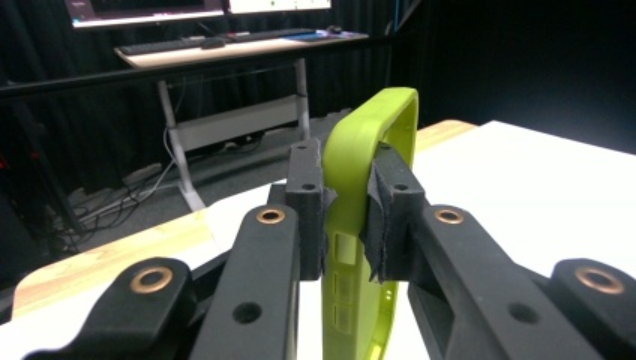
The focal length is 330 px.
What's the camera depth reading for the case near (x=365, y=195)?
~10 centimeters.

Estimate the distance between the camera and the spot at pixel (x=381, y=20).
~251 centimeters.

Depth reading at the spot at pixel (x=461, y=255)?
~6 centimeters.

